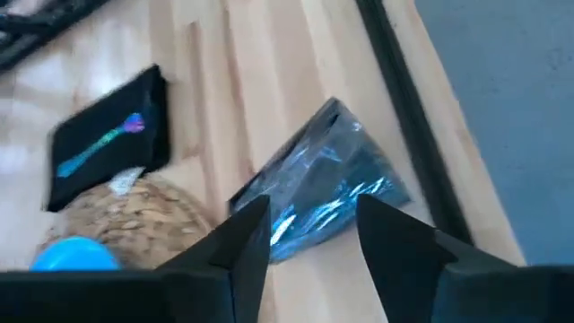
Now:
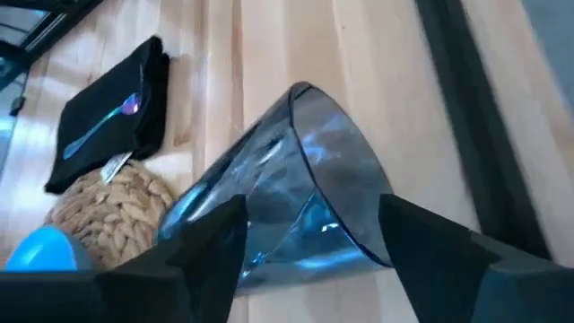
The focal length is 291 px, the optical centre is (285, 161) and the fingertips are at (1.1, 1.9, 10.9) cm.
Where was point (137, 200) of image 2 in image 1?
[157, 206]
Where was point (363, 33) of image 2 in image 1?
[338, 68]
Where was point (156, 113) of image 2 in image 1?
[163, 130]
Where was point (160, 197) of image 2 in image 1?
[179, 202]
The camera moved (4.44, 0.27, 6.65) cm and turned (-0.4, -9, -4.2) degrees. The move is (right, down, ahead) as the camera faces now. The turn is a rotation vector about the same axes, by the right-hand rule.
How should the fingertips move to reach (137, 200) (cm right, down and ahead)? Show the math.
Match in image 1: (157, 206)
Lens distortion: small
With the camera's turn undone = (157, 206) rotated by (0.4, 9, 4.2) degrees = (206, 194)
Parallax in x = 206 − 137 = 69 px
Pixels from centre = 206 − 285 = -79 px
Depth = (focal length × move right − pixels from centre × move ahead) / parallax = (291 × 4.44 − (-79) × 6.65) / 69 = (1292.04 − (-525.35)) / 69 = 1817.39 / 69 = 26.3 cm
Right of the camera ≈ -13.5 cm
Down from the camera ≈ 3.6 cm
Offset = (right, down, depth) − fingertips = (-13.5, 3.6, 26.3) − (1.1, 1.9, 10.9) = (-14.6, 1.7, 15.4) cm
If I closed now, would that point be between the fingertips? no
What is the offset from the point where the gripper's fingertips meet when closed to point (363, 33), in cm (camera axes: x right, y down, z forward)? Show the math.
Match in image 1: (338, 68)
Lens distortion: small
With the camera's turn undone = (338, 68) rotated by (0.4, 9, 4.2) degrees = (394, 68)
Parallax in y = 68 − 33 = 35 px
Pixels from centre = 68 − 161 = -93 px
Depth = (focal length × move down − pixels from centre × move ahead) / parallax = (291 × 0.27 − (-93) × 6.65) / 35 = (78.57 − (-618.45)) / 35 = 697.02 / 35 = 19.9 cm
Right of the camera = (x − centre x) × depth / focal length = (363 − 285) × 19.9 / 291 = 5.3 cm
Down from the camera = (y − centre y) × depth / focal length = (33 − 161) × 19.9 / 291 = -8.8 cm
Offset = (right, down, depth) − fingertips = (5.3, -8.8, 19.9) − (1.1, 1.9, 10.9) = (4.2, -10.7, 9.0) cm
If I closed now, would that point be between the fingertips? no
